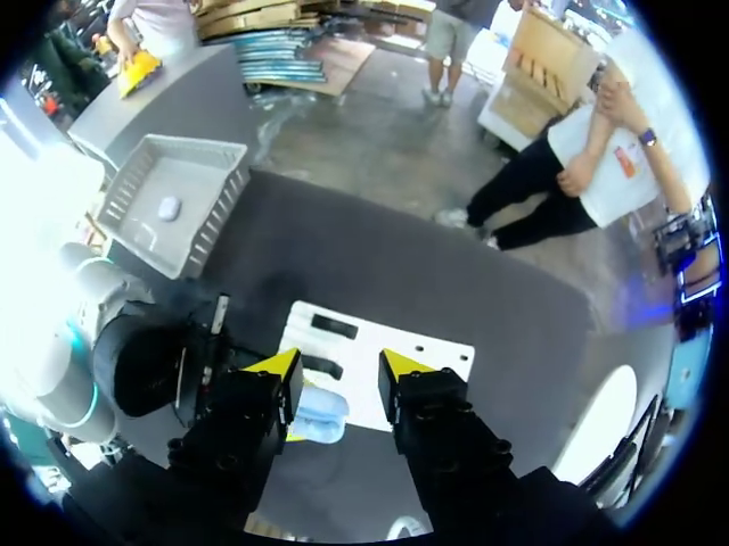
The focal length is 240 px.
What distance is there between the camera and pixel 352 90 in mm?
1376

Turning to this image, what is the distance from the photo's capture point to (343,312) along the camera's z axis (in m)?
0.348

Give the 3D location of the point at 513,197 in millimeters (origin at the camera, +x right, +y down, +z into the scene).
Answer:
(646, -274, 776)

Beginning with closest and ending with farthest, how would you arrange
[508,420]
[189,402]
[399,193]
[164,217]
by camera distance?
[189,402] → [508,420] → [164,217] → [399,193]

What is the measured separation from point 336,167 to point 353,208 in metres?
0.913

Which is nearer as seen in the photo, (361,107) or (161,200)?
(161,200)

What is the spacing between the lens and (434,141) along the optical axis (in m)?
1.274

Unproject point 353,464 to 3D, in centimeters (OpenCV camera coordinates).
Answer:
(0.4, 31.6, 28.6)

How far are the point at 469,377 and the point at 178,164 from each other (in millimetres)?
720

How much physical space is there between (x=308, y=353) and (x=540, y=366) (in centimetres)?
43.1

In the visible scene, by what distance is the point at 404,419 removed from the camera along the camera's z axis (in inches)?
2.71

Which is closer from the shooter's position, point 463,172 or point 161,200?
point 161,200

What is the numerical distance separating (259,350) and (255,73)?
166.0 centimetres

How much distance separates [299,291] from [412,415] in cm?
30.4

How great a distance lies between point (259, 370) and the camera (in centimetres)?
9.2

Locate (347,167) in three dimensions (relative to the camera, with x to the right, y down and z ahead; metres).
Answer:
(-0.015, -0.517, 1.198)

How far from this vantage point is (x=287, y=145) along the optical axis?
4.062 feet

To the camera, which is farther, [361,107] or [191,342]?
[361,107]

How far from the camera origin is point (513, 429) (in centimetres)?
29.5

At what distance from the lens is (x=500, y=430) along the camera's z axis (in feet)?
0.973

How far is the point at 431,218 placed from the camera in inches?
44.54

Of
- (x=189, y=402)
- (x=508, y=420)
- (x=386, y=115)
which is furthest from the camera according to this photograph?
(x=386, y=115)

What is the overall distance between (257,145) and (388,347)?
4.516 ft
